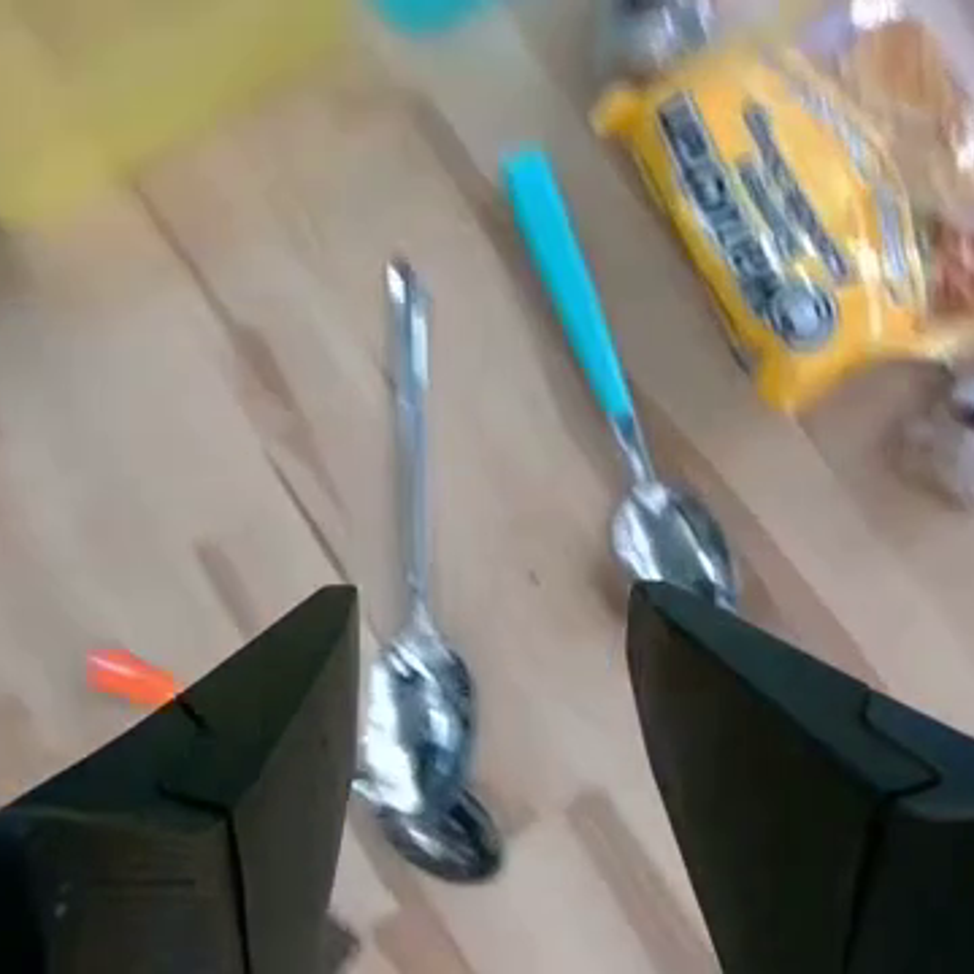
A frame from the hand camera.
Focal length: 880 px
Is the gripper's aim off the teal-handled spoon at column 610, row 407 by no more than 30 mm? True or false?

false

In this image, how far are the gripper's fingertips from the silver spoon at column 412, row 585, in mm?

224 mm

How far do the fingertips need to slide left or right to match up with the yellow snack bag at column 826, row 201, in mm?

123 mm to the right

How far forward is the yellow snack bag at column 826, row 201, measured from the fingertips along where the gripper points, in mm?

213 mm

Moving forward 130 mm along where it's aimed, does the hand stay short of the teal-handled spoon at column 610, row 407? True or false?

true

